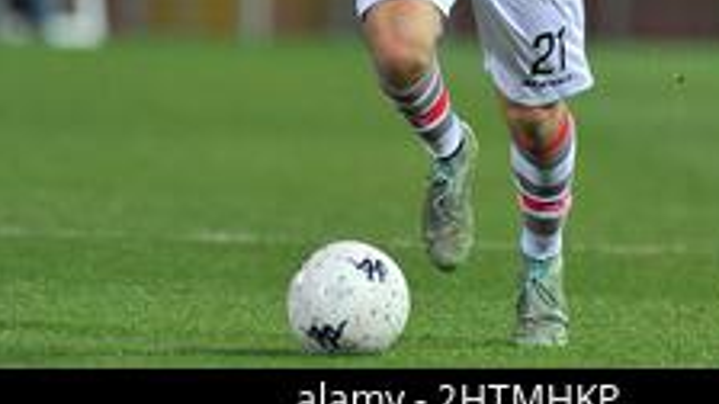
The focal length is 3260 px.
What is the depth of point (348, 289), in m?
7.652
